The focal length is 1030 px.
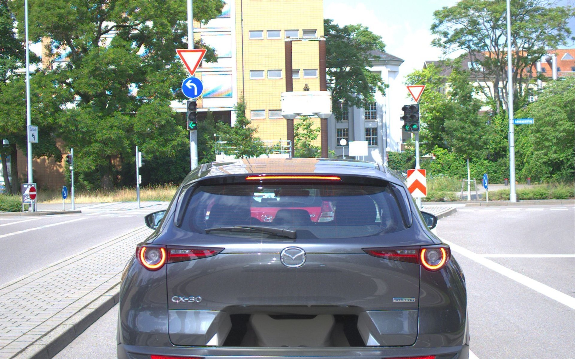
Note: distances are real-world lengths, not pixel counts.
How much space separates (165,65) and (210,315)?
6518cm

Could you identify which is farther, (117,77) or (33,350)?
(117,77)

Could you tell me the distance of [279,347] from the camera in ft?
16.0

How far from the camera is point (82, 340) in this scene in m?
8.71

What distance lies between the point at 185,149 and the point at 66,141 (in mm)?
8035

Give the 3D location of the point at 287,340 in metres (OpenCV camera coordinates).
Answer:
(0.01, 0.77, 4.79)

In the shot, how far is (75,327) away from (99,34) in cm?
5793

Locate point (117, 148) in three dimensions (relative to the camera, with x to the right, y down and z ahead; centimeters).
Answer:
(-1076, -174, 6567)

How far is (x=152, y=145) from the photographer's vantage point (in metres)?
67.3

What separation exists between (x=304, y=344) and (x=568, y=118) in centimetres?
5643

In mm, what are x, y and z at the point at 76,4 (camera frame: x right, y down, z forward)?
(-13177, -10771, 64736)

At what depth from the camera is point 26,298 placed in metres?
10.7

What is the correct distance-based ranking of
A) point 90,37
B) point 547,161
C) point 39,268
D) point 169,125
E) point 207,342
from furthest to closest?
point 169,125 → point 90,37 → point 547,161 → point 39,268 → point 207,342

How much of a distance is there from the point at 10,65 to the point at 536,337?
58670 mm

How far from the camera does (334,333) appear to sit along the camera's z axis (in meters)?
4.80

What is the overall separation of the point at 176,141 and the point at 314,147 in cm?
1393

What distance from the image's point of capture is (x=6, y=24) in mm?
63998

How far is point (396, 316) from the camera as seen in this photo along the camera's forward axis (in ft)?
15.5

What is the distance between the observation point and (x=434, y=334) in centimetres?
478

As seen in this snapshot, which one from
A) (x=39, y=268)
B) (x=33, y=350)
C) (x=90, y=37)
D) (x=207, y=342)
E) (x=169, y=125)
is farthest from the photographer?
(x=169, y=125)

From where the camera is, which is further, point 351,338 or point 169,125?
point 169,125

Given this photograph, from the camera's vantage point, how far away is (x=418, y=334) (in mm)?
4772

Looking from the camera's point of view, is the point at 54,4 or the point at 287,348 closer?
the point at 287,348
